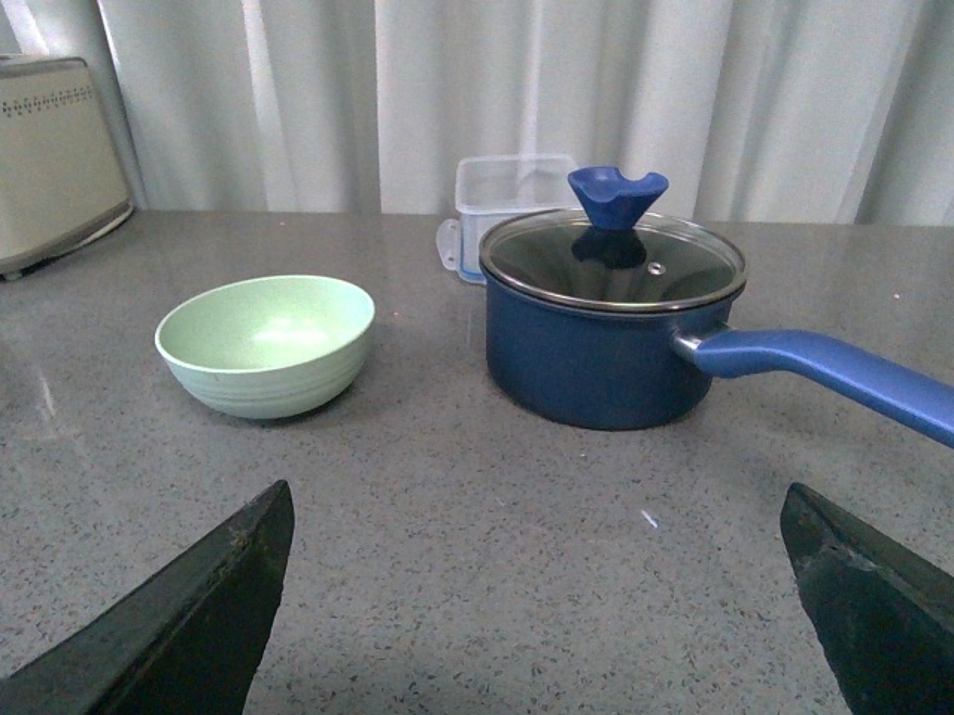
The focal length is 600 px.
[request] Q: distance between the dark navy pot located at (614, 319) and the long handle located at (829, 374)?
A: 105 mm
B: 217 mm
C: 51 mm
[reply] A
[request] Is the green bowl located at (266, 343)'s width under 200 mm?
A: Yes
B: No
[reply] A
